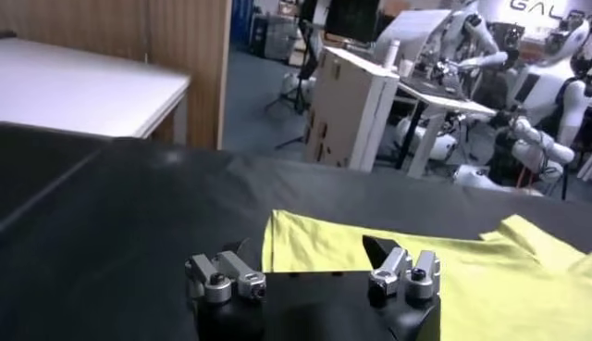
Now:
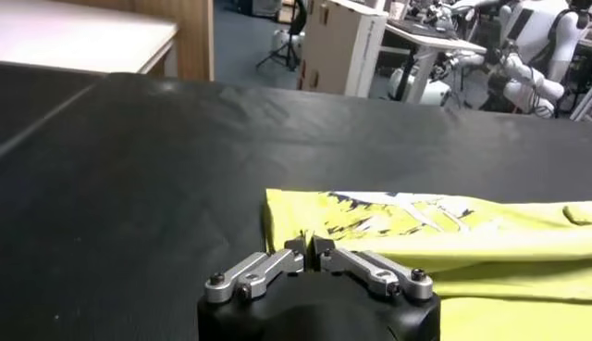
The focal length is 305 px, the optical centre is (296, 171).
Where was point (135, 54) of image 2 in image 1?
[144, 111]
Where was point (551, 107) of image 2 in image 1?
[561, 169]
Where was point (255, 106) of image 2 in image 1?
[265, 184]
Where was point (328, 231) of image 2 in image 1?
out of view
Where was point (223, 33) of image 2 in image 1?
[235, 74]
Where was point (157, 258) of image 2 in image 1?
out of view
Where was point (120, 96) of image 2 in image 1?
[121, 169]
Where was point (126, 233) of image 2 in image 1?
out of view
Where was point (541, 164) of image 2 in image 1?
hidden
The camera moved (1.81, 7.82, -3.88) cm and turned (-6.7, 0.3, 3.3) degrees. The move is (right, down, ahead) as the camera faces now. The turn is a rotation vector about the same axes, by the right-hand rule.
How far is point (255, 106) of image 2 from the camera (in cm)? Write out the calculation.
Match in image 1: (265, 184)
Lens distortion: small
Without the rotation = (265, 184) rotated by (6.7, -0.3, -3.3) degrees = (263, 150)
Disparity in y = 150 - 106 = 44 px
Pixels from centre = 150 - 171 = -21 px
Depth = (focal length * move down - pixels from centre * move ahead) / disparity = (305 * 7.82 - (-21) * (-3.88)) / 44 = (2385.1 - 81.48) / 44 = 2303.62 / 44 = 52.4 cm
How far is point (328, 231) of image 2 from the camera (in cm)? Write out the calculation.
Match in image 1: out of view, so can't triangulate
Estimated depth: about 29.3 cm
